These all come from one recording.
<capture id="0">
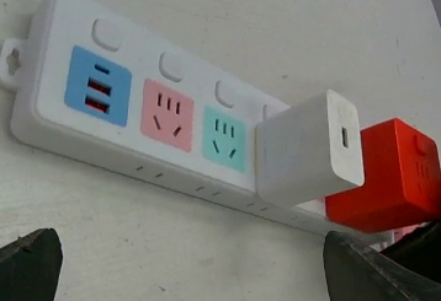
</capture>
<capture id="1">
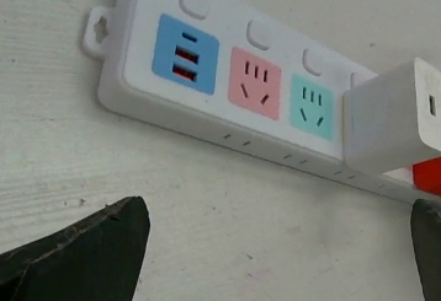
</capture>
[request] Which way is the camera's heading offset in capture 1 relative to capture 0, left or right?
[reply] left
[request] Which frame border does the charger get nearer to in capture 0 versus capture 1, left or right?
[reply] left
